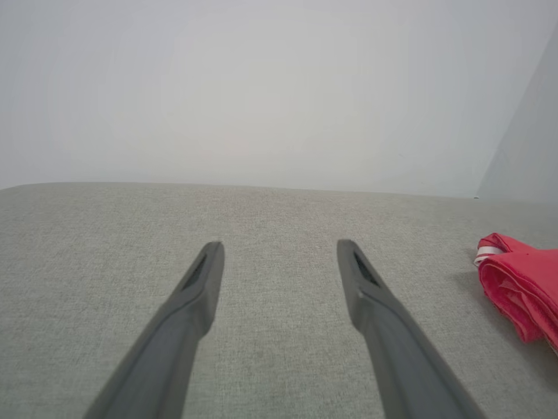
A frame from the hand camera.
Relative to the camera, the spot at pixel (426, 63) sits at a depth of 21.6 inches.
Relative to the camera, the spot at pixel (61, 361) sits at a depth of 7.5 inches.
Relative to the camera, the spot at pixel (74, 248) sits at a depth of 11.3 inches.
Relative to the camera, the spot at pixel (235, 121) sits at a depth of 21.8 inches.
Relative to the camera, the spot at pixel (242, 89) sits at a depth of 20.7 inches.
